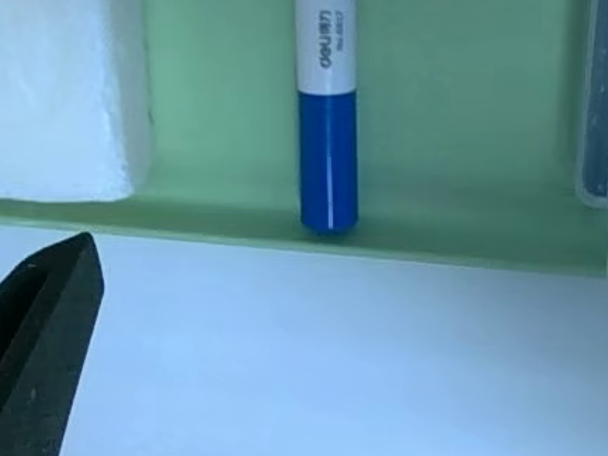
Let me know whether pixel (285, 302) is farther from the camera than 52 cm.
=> no
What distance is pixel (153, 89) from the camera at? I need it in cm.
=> 26.9 cm
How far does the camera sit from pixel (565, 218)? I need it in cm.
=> 25.3 cm
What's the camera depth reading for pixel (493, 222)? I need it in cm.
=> 25.8 cm
